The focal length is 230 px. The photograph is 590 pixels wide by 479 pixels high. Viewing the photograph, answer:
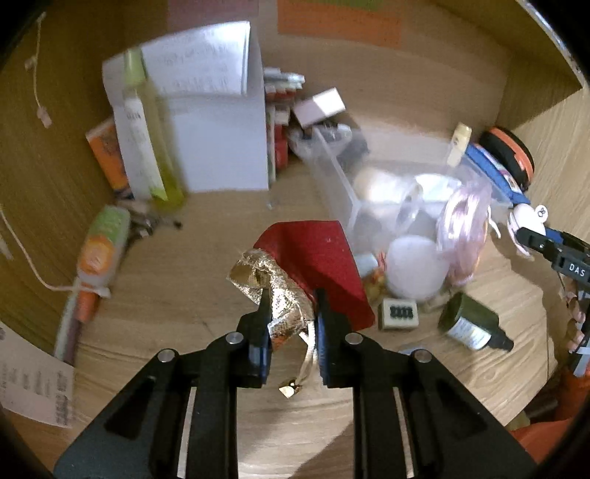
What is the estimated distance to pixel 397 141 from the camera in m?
0.291

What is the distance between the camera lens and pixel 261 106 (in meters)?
0.217

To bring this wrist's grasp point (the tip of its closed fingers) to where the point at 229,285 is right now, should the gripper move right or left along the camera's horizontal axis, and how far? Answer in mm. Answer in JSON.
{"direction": "left", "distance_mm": 61}

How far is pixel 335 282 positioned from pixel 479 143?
0.546m

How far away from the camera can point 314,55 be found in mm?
274

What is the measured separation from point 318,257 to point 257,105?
184 mm

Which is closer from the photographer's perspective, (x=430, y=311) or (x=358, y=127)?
(x=430, y=311)

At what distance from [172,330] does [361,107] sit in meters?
0.428

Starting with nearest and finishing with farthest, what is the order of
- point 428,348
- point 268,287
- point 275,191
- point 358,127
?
point 268,287 < point 428,348 < point 275,191 < point 358,127

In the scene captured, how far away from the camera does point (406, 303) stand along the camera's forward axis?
175mm

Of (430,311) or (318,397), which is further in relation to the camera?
(430,311)

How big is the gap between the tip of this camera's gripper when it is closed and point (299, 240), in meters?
0.035

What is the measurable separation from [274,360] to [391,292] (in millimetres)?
121

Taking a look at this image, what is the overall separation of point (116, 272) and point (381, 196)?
30.8cm

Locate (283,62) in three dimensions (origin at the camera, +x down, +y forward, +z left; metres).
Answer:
(-0.276, 0.280, 0.018)

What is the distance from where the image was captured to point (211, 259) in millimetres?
221

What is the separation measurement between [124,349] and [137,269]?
9.2 centimetres

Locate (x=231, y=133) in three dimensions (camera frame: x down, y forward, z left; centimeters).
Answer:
(-12.2, 24.1, 7.6)

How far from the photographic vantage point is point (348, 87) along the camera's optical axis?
12.49 inches

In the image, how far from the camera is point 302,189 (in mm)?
303

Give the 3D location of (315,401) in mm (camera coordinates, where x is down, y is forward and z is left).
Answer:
(123, 135, -15)

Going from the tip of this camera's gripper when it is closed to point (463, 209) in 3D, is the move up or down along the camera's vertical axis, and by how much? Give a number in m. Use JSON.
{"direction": "up", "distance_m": 0.058}

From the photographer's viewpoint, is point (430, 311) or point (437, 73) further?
point (437, 73)

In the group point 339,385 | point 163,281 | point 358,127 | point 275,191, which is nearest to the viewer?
point 339,385

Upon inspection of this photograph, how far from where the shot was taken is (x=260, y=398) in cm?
13.5

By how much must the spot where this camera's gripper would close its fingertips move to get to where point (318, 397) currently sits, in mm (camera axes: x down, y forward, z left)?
(86, 7, -17)

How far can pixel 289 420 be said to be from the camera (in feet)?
0.409
